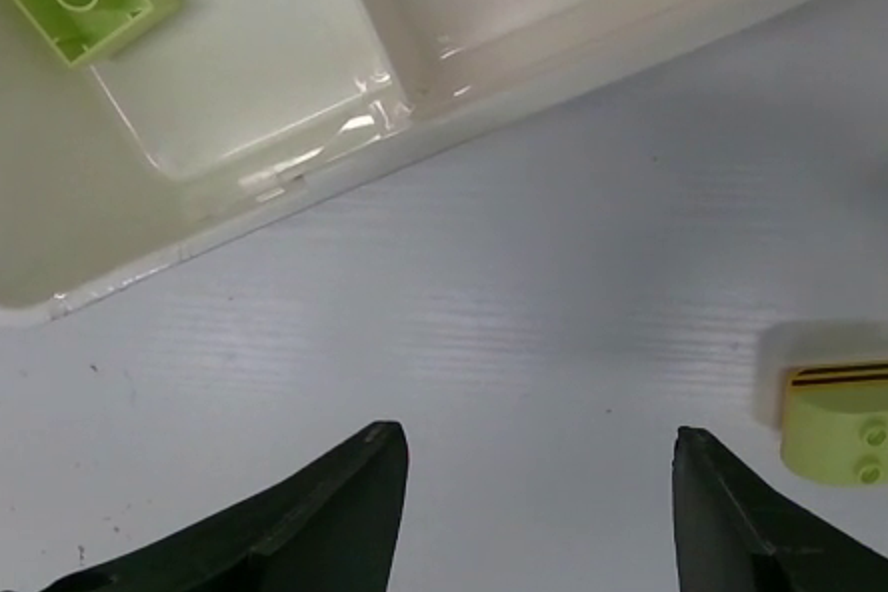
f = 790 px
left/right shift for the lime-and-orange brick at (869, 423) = Right: 11.5 centimetres.
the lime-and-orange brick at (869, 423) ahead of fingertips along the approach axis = 7.6 centimetres.
